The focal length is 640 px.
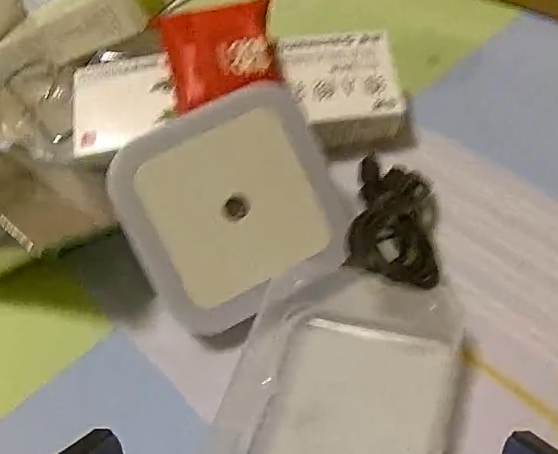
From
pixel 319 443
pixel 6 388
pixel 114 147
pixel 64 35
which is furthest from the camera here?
pixel 64 35

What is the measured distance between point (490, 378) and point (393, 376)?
0.029 m

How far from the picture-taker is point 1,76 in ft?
1.100

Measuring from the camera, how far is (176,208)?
187 mm

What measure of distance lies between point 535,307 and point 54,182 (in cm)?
16.5

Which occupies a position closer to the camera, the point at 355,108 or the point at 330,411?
the point at 330,411

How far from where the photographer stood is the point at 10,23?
0.345m

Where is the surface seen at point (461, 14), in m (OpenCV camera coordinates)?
(0.094, -0.113, 0.317)

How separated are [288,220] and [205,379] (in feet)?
0.186

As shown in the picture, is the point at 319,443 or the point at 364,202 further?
the point at 364,202

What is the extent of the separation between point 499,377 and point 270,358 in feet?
0.233

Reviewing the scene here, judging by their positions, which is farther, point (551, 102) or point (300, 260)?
point (551, 102)

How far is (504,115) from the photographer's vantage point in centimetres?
25.8

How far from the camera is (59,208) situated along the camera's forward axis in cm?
19.7

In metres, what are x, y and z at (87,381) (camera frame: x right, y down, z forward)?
(-0.065, 0.051, 0.205)

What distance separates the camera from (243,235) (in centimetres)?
19.2

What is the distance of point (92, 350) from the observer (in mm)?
213

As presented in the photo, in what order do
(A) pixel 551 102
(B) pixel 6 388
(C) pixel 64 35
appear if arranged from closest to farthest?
(B) pixel 6 388 < (A) pixel 551 102 < (C) pixel 64 35

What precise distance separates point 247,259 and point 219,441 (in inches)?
2.17

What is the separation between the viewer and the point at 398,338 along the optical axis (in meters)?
0.196

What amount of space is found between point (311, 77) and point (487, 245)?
89 mm

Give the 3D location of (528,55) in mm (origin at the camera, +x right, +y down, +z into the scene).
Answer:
(118, -84, 285)

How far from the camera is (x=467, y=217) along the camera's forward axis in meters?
0.224
